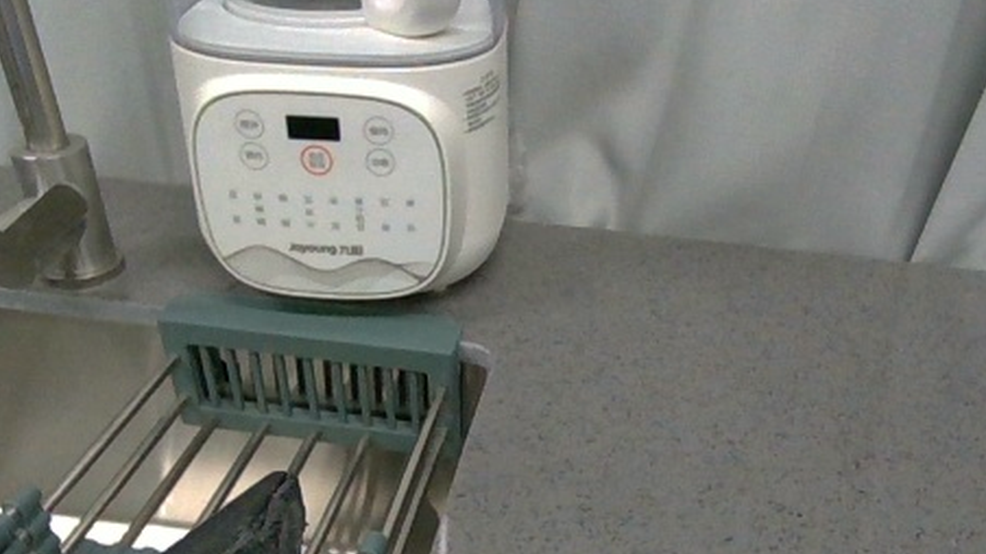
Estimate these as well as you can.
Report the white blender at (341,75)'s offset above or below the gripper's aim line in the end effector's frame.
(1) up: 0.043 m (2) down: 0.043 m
2
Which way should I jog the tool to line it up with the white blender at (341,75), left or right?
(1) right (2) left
2
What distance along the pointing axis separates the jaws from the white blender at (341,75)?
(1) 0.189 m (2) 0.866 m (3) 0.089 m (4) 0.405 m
4
